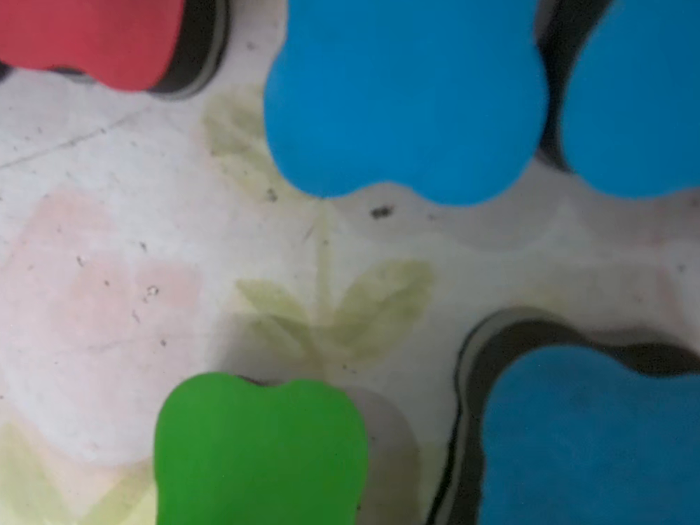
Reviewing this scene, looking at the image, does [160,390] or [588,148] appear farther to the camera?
[160,390]

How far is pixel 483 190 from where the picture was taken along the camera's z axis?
0.232ft

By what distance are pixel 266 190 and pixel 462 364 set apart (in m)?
0.048

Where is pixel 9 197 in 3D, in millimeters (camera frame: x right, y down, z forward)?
(-75, -14, 93)

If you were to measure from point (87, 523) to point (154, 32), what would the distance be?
0.117m

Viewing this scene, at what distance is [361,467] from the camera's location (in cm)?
7.9

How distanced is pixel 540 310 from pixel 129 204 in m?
0.081

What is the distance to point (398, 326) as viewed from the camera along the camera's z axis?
0.314ft

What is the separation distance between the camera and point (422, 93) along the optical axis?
0.068 metres

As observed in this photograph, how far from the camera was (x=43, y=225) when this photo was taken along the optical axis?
9.4 centimetres

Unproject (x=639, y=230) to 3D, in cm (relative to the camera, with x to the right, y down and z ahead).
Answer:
(4.6, -0.4, 9.0)

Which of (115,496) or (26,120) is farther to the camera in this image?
(115,496)

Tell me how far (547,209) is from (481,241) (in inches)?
0.43

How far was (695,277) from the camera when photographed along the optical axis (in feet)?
0.301

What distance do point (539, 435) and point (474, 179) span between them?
38mm

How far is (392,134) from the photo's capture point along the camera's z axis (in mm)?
69

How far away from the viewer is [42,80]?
0.285 feet

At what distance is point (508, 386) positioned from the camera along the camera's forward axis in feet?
0.253

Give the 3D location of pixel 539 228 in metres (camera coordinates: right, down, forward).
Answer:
(0.031, -0.005, 0.090)

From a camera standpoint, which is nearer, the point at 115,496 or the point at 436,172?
the point at 436,172

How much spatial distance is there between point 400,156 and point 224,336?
5.2 cm
